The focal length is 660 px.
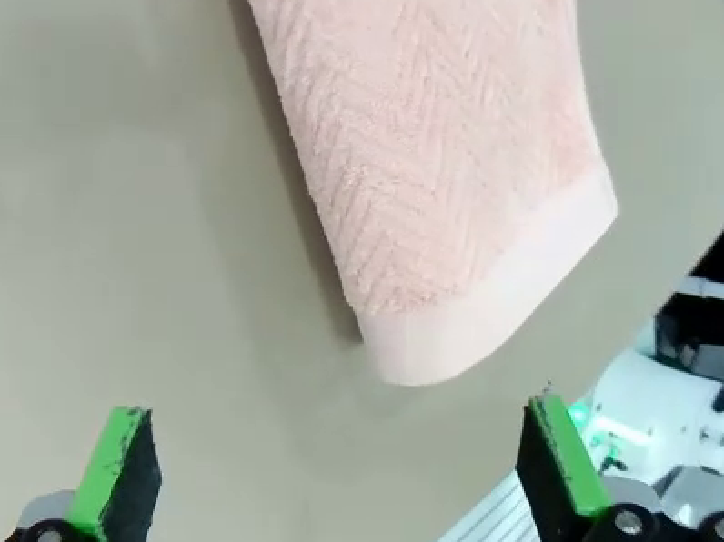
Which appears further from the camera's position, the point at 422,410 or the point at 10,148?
the point at 422,410

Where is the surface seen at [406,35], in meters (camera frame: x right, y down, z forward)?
(0.019, -0.096, 0.257)

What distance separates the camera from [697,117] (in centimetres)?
61.7

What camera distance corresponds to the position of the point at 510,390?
449mm

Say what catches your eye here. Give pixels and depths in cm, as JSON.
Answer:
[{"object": "towel", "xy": [415, 77], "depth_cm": 26.3}]

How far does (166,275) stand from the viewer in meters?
0.272

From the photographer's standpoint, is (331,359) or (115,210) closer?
(115,210)

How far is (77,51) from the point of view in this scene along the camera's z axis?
23.1cm

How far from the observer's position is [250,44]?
0.921 ft

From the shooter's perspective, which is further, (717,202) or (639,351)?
(639,351)

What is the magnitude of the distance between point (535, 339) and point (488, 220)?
0.609ft

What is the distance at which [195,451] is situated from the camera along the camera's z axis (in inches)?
11.56

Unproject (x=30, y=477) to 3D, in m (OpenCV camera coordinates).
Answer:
(-0.136, 0.087, 0.241)

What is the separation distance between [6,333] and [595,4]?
0.458 m

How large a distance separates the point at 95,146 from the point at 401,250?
0.434 ft

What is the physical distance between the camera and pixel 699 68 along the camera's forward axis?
24.12 inches

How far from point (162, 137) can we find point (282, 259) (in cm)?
8.3

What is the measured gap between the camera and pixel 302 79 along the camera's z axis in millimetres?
251
